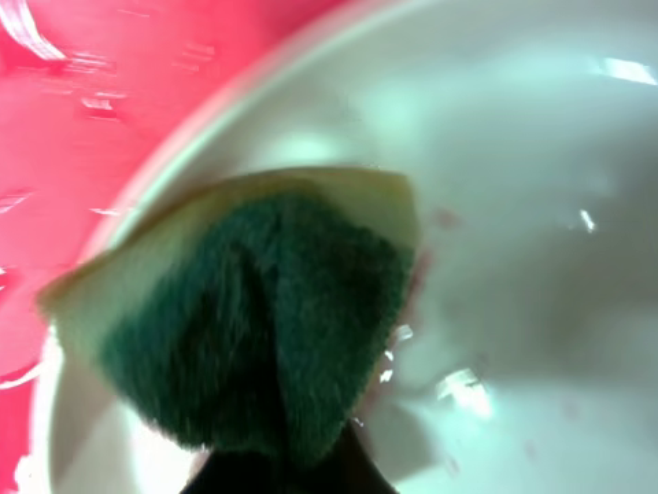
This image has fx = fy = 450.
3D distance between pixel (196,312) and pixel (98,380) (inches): 1.1
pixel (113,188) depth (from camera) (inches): 2.9
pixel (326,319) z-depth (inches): 3.0
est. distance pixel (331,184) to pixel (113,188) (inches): 1.5
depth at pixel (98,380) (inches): 3.3
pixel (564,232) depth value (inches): 3.5
